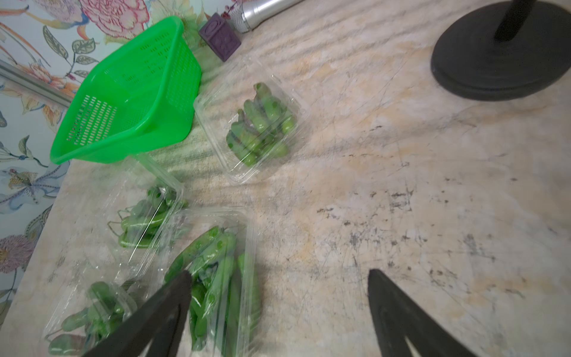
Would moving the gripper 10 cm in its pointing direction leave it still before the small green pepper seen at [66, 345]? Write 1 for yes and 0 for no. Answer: 0
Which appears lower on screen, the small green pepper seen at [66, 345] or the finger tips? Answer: the small green pepper seen at [66, 345]
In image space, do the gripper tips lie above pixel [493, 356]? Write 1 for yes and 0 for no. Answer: 1
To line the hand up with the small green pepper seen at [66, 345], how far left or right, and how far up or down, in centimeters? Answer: left by 29.5; down by 23.7
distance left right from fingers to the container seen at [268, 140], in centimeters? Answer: left by 1.7
